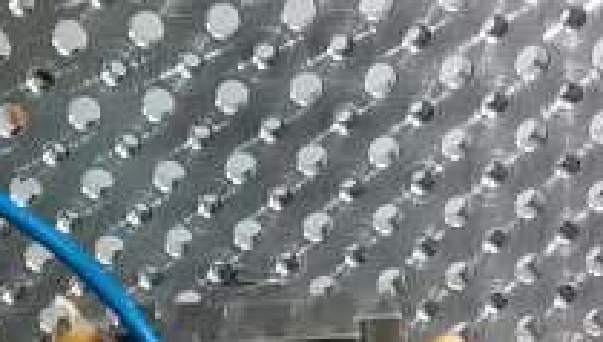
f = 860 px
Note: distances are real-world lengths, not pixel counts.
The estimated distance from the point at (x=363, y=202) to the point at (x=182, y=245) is 5.4 cm.
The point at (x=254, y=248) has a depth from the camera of 25.2 cm.
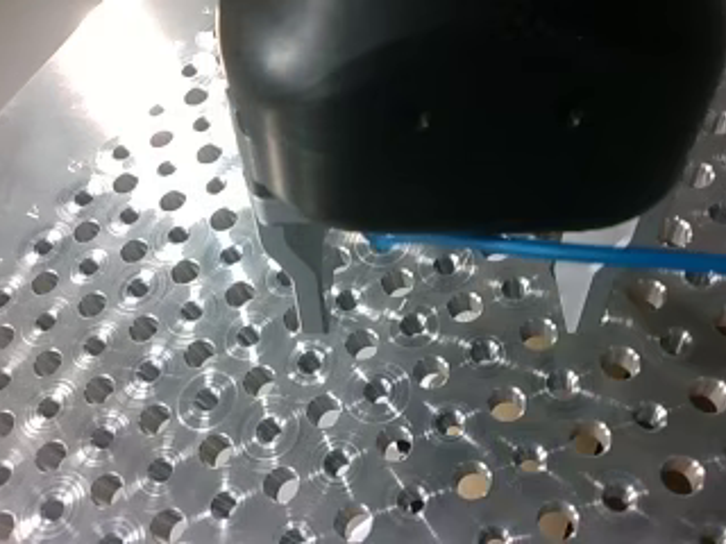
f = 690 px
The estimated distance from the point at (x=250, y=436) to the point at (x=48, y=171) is 12.7 cm.
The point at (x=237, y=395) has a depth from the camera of 17.9 cm.
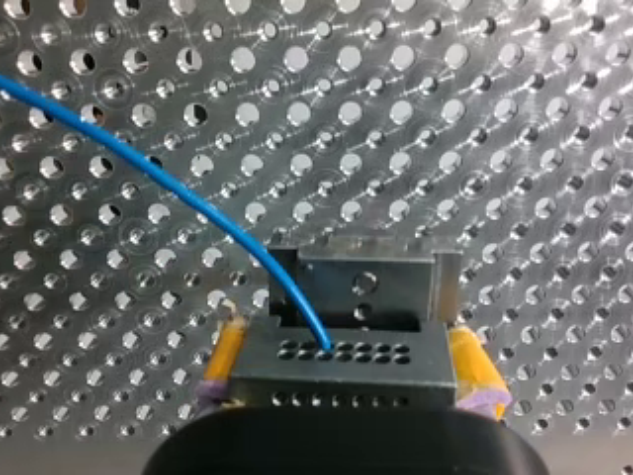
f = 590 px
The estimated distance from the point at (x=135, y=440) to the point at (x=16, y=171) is 14.1 cm.
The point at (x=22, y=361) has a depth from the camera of 28.7 cm.
